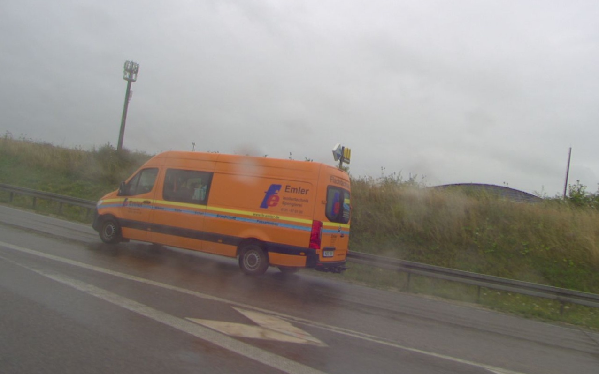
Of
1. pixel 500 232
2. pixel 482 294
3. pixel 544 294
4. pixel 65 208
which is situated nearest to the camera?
pixel 544 294

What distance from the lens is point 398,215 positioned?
18031 mm

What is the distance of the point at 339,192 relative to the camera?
9630 mm

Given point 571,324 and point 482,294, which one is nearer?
point 571,324

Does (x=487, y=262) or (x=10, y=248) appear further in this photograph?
(x=487, y=262)

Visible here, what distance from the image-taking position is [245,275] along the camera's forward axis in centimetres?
1015

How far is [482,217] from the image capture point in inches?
684

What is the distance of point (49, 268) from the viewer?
24.1 feet

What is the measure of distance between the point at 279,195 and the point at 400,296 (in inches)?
138

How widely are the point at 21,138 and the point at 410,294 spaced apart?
3462 cm

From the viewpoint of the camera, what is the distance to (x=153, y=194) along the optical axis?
1173 centimetres

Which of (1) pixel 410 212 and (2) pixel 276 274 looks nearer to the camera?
(2) pixel 276 274

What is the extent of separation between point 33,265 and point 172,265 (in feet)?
11.8

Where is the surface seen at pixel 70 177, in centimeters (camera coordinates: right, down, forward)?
(-1328, -47, 2806)

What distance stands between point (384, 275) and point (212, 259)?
261 inches

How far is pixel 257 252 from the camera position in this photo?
10207 mm

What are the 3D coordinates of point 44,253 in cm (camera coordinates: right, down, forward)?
(-470, 119, 888)

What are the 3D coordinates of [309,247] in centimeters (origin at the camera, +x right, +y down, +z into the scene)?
(23, 123, 967)

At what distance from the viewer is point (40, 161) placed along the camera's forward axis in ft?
104

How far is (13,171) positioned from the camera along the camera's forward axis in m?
31.4

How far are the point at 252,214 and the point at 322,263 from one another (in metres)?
1.94

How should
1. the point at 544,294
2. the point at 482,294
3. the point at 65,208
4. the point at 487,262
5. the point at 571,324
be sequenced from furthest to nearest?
the point at 65,208
the point at 487,262
the point at 482,294
the point at 544,294
the point at 571,324

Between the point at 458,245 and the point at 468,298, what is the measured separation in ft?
15.3
